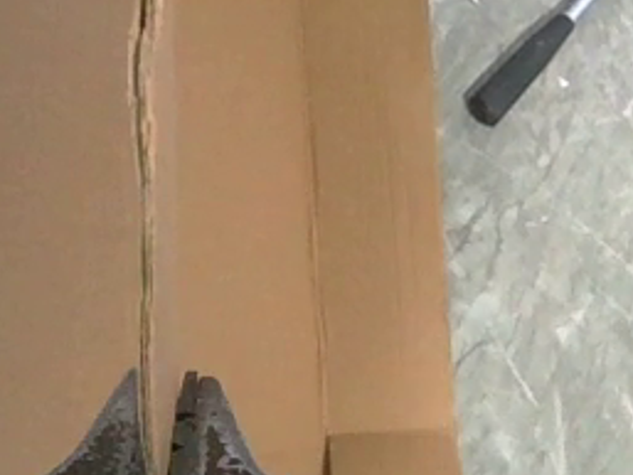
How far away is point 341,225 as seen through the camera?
0.485 m

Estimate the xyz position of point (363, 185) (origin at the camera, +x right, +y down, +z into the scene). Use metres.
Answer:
(0.020, -0.023, 0.487)

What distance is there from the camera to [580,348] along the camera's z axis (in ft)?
1.783

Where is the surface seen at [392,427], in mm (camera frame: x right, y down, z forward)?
(33, 85, 477)

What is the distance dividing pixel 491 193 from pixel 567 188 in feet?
0.154

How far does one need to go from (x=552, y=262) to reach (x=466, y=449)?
11.0cm

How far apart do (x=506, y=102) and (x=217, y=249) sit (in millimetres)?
194

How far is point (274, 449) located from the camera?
1.486 ft

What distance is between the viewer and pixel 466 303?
525 millimetres

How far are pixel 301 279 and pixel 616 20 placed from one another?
0.854 ft

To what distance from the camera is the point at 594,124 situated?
586mm

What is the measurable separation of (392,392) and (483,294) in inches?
3.20

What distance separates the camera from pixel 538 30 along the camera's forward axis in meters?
0.578

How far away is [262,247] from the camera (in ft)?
1.509

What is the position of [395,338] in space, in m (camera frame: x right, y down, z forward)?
(0.034, 0.046, 0.482)

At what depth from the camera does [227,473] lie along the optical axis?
10.2 centimetres

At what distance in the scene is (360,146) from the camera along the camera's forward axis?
0.488 m
